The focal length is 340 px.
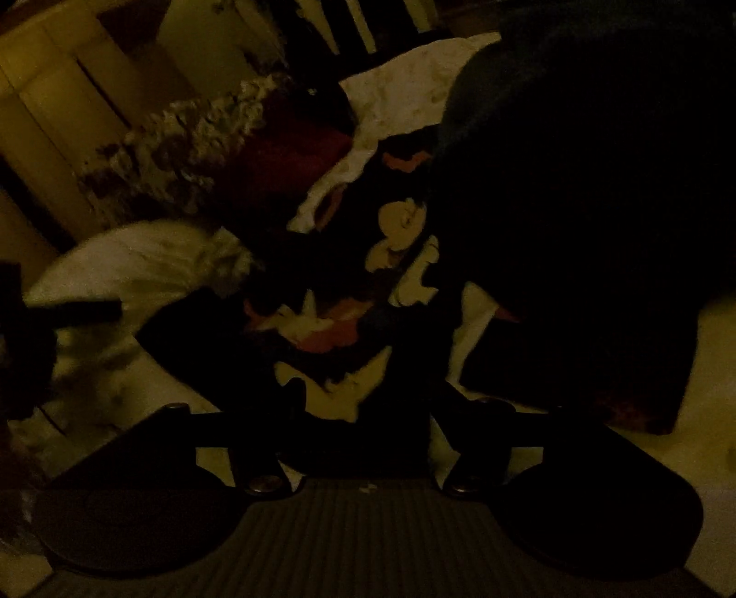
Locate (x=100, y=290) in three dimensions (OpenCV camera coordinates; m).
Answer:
(-0.439, -0.007, 0.448)

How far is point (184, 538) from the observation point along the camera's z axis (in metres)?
0.040

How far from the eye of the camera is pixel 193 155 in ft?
2.006

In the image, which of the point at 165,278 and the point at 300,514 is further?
the point at 165,278

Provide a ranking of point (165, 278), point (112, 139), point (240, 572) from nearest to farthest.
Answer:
point (240, 572) → point (165, 278) → point (112, 139)

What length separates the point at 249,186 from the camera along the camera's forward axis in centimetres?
66.6

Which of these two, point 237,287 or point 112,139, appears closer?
point 237,287

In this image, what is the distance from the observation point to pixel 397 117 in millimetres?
720

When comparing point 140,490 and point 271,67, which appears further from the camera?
point 271,67

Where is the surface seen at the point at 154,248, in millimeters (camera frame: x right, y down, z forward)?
(-381, -83, 536)

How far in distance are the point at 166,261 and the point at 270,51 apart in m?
1.731

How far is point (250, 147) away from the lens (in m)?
0.656

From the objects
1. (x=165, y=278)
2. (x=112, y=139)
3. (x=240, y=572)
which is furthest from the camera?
(x=112, y=139)

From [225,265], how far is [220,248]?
1.80 inches

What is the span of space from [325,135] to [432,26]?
1.273m

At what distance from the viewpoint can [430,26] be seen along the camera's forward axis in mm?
1350

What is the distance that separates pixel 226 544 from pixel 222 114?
31.28 inches

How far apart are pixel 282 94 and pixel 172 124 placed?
249 mm

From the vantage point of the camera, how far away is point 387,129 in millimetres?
696

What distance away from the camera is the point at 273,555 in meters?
0.041

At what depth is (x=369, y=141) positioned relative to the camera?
2.306ft

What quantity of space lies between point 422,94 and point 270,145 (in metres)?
0.387

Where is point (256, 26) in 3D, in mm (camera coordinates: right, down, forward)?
(-626, -1531, 1468)
